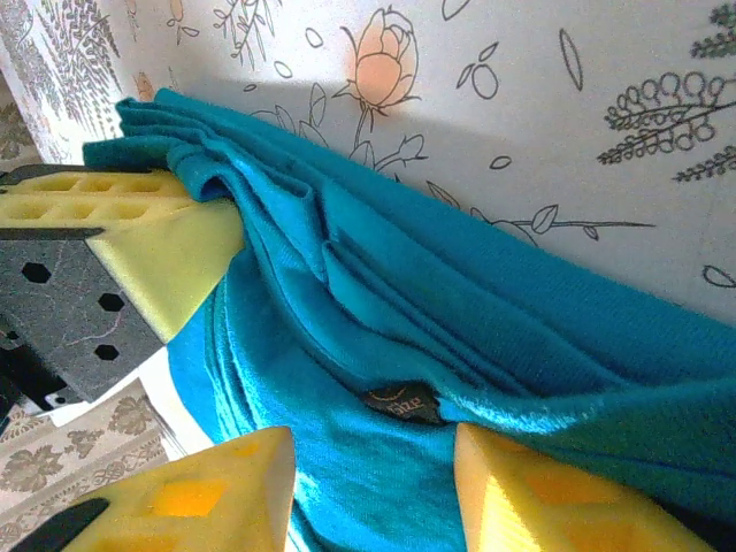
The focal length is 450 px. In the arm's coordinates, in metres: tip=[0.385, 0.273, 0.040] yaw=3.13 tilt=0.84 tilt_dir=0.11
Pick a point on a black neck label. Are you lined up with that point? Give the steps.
Black neck label: pixel (403, 400)
Where the gripper would land if lowered vertically: (399, 429)
Gap right in the picture: about -0.001 m
Gap up in the picture: about 0.006 m
Picture right, in the arm's axes = (cos(yaw), sin(yaw)) = (cos(3.13), sin(3.13)) = (-1.000, 0.012)
Picture up, in the arm's axes = (-sin(yaw), cos(yaw)) = (-0.012, -1.000)
Move = gap right * picture right + gap up * picture up = -0.001 * (-1.000, 0.012) + 0.006 * (-0.012, -1.000) = (0.001, -0.006) m
Goal = tip + move = (0.385, 0.273) + (0.001, -0.006) = (0.386, 0.267) m
Distance to move = sqrt(0.001^2 + (-0.006)^2) = 0.006 m
Lined up (within 0.02 m)? 0.006 < 0.02, so yes
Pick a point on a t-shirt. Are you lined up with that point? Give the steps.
T-shirt: pixel (460, 312)
Where the gripper would land if lowered vertically: (399, 429)
Gap right in the picture: about 0.007 m
Gap up in the picture: about 0.030 m
Picture right, in the arm's axes = (cos(yaw), sin(yaw)) = (cos(3.13), sin(3.13)) = (-1.000, 0.012)
Picture up, in the arm's axes = (-sin(yaw), cos(yaw)) = (-0.012, -1.000)
Move = gap right * picture right + gap up * picture up = 0.007 * (-1.000, 0.012) + 0.030 * (-0.012, -1.000) = (-0.007, -0.030) m
Goal = tip + move = (0.385, 0.273) + (-0.007, -0.030) = (0.378, 0.243) m
Distance to move = sqrt((-0.007)^2 + (-0.030)^2) = 0.031 m
Lined up (within 0.02 m)? 0.031 >= 0.02, so no
